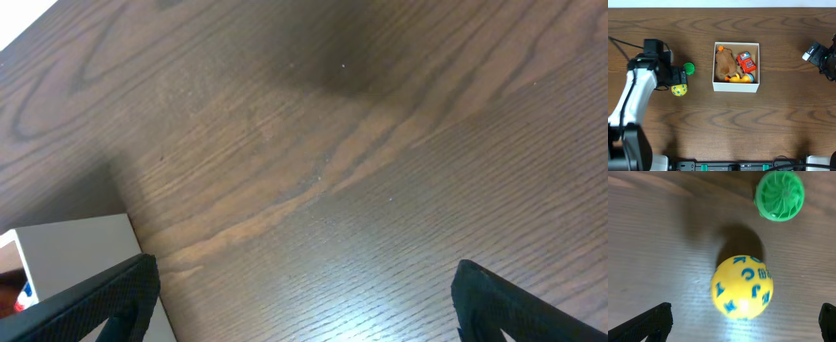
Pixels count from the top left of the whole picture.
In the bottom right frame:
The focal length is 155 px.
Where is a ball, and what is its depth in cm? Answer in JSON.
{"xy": [742, 293], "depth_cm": 13.4}
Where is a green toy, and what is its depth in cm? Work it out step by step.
Pixel: (779, 194)
Edges: (754, 196), (804, 196)
Size in the image = 804 - 754 = 50 px
Real size ≈ 5.3 cm
Depth = focal length · real size / size in the image = 155 · 5.3 / 50 = 16.4 cm
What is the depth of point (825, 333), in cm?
9.2
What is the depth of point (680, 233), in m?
0.18
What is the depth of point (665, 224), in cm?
17.3
